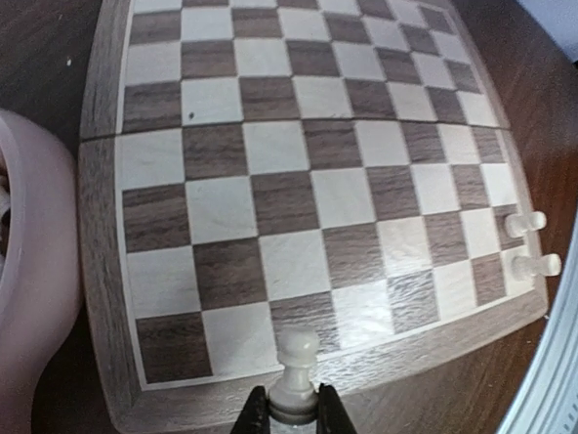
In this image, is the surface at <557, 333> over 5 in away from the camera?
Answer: Yep
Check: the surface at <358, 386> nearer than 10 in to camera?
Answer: Yep
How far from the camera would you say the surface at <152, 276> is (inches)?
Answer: 5.3
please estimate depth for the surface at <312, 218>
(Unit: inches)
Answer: 6.2
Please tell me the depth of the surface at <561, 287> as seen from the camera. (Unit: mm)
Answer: 227
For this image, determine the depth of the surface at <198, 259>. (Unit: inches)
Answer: 5.6
